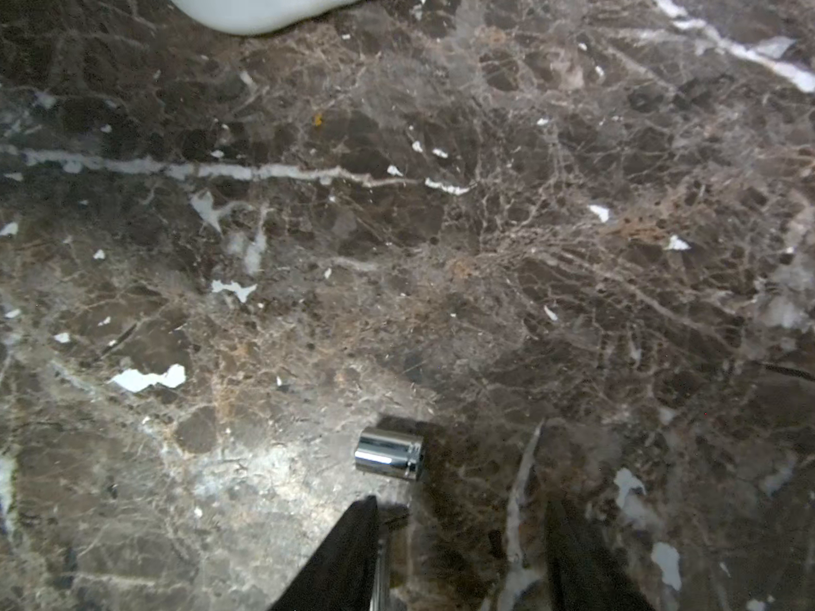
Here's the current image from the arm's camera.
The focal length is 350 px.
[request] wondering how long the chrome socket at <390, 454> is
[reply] 2.2 centimeters.
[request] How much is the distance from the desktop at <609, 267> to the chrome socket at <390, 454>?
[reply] 9.7 centimeters.
